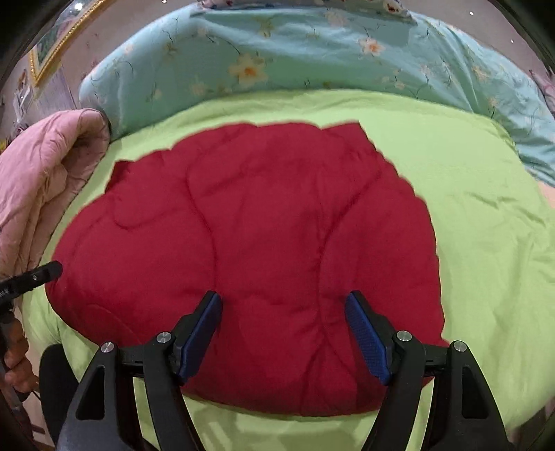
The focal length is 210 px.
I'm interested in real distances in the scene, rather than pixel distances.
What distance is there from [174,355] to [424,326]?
0.402ft

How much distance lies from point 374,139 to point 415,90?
0.297 metres

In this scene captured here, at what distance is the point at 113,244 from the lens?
153 millimetres

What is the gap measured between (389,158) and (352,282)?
0.909 feet

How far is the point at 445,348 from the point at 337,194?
0.119 metres

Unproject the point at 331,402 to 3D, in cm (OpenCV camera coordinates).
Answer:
(2.7, 8.8, 8.6)

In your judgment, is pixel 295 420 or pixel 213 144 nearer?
pixel 295 420

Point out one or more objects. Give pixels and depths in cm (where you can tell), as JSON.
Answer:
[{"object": "teal floral duvet", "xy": [312, 56], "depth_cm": 37.4}, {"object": "pink quilt", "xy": [38, 180]}]

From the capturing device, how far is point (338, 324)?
106 millimetres

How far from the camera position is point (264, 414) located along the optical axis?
0.124 metres

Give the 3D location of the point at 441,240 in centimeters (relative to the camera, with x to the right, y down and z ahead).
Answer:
(18.0, 0.4, 19.1)

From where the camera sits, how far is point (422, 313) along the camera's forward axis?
0.314ft

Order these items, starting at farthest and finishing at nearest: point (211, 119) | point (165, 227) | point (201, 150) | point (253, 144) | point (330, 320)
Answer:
point (211, 119), point (201, 150), point (253, 144), point (165, 227), point (330, 320)

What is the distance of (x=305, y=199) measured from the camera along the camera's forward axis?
0.145m

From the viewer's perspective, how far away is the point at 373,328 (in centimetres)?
7.7

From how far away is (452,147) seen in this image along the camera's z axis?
298 millimetres

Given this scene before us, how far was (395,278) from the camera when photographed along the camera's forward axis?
11.1 centimetres

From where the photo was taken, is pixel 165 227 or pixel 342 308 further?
pixel 165 227
